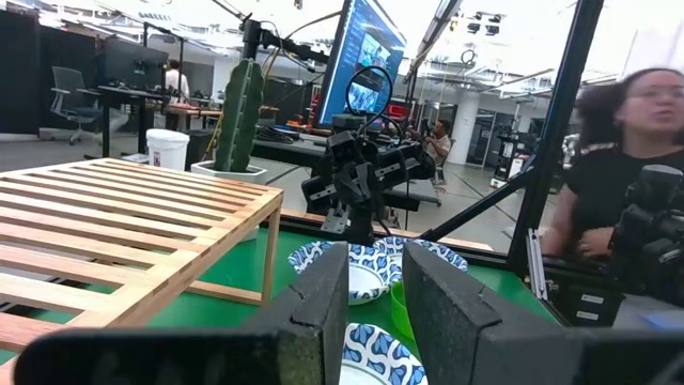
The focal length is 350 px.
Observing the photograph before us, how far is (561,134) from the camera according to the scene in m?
0.715

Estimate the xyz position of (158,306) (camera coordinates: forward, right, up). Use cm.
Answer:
(19.9, -10.8, -6.4)

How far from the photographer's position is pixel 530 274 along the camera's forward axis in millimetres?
724

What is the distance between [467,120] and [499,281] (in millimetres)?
4632

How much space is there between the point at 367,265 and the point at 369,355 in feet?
0.829

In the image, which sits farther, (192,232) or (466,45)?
(466,45)

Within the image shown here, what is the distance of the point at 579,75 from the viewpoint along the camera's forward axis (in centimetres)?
69.4

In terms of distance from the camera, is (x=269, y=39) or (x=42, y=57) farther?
(x=42, y=57)

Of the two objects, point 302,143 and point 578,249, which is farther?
point 302,143

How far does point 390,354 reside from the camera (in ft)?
1.209

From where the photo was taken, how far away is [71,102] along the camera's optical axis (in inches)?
195.27

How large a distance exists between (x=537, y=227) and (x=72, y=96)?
6227 millimetres

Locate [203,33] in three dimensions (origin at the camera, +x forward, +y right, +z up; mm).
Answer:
(4851, -1995, 2291)

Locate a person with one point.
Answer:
[631, 160]

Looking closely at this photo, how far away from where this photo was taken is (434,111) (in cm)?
498.1

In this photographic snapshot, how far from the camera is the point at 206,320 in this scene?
17.45 inches

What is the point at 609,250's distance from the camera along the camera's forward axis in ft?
2.583

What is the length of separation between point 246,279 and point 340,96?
0.718 m
